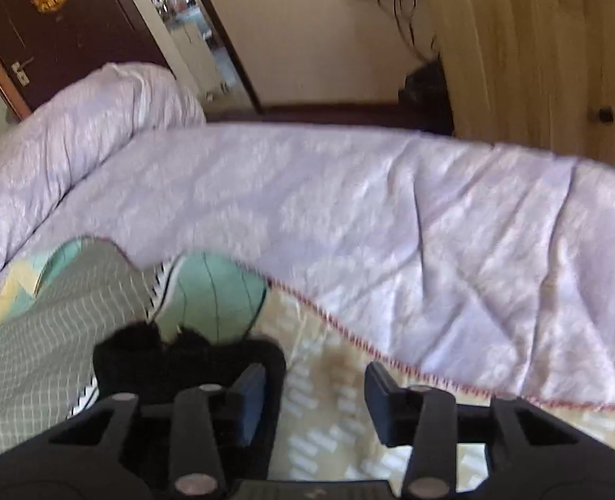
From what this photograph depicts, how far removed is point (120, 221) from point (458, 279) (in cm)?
33.0

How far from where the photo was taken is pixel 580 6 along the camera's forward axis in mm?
418

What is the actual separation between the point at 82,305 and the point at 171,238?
3.60 inches

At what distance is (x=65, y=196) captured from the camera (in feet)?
1.851

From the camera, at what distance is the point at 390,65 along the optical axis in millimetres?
1177

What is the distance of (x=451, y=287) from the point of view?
172 millimetres

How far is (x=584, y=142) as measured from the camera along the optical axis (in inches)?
23.68

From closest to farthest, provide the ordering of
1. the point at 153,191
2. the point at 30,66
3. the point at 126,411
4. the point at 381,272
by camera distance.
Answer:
the point at 126,411 → the point at 381,272 → the point at 153,191 → the point at 30,66

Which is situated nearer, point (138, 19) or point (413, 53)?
point (413, 53)

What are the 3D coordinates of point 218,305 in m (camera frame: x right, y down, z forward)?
(-0.050, 0.031, 0.218)

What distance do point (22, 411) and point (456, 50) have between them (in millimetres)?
827

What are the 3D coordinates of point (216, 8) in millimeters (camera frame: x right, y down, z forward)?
(-379, -1018, 1407)

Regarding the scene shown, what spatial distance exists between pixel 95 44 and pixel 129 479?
7.171ft

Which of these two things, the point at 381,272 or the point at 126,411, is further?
the point at 381,272

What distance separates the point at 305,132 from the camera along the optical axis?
0.355 m

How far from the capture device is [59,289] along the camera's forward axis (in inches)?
12.27

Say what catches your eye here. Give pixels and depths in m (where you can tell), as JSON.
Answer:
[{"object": "patterned bed sheet", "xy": [322, 441], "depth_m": 0.140}, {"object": "lilac quilt", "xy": [427, 234], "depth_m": 0.202}, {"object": "pants", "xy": [173, 366]}]

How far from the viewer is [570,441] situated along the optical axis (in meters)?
0.059
